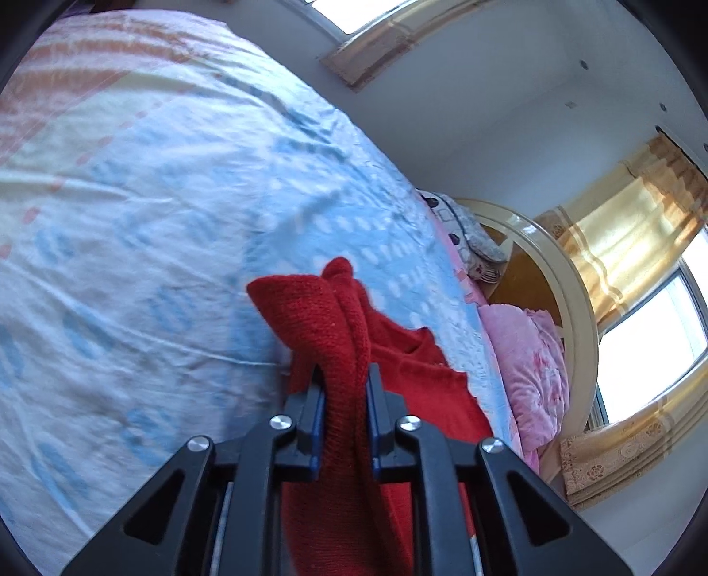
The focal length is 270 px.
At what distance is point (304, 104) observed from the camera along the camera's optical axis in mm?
578

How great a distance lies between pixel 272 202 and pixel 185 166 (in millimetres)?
97

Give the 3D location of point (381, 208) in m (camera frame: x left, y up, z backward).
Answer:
(-0.076, 0.194, -0.536)

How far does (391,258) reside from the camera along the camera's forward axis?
0.436 metres

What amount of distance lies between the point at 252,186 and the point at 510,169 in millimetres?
1910

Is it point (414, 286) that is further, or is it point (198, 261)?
point (414, 286)

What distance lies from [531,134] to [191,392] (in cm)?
232.3

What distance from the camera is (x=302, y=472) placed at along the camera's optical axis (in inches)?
2.64

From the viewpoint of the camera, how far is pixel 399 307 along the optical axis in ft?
1.198

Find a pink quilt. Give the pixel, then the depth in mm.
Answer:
[531, 368], 744 mm

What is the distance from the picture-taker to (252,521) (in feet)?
0.137

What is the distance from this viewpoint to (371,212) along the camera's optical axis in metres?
0.473

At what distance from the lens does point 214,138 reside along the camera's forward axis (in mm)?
225

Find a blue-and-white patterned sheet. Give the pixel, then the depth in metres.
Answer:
[155,212], 0.140 metres

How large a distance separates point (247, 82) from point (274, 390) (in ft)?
1.759

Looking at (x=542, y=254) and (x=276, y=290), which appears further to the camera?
(x=542, y=254)

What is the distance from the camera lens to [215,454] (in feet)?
0.219

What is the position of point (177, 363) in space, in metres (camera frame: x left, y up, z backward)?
(0.085, -0.031, -0.116)

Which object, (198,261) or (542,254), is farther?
(542,254)
